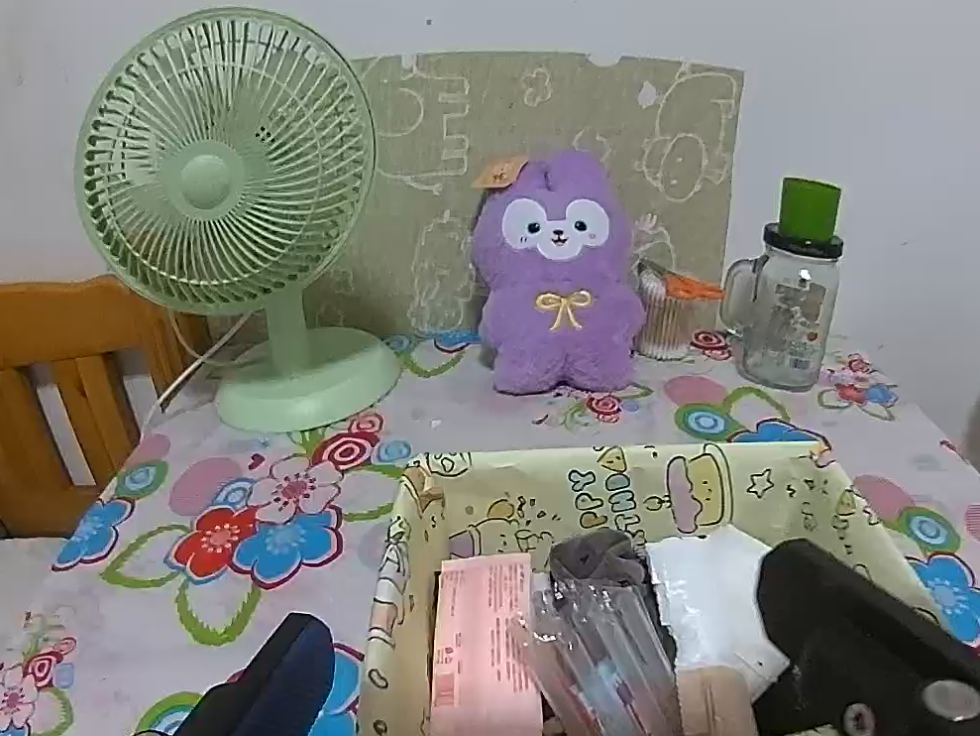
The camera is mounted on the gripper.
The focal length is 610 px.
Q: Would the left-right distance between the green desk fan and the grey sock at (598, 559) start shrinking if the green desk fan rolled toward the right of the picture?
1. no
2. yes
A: 2
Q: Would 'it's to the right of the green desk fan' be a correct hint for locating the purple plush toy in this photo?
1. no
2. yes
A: 2
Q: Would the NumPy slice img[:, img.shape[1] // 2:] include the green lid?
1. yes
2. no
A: 1
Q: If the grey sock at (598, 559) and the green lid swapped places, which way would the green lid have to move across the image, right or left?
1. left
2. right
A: 1
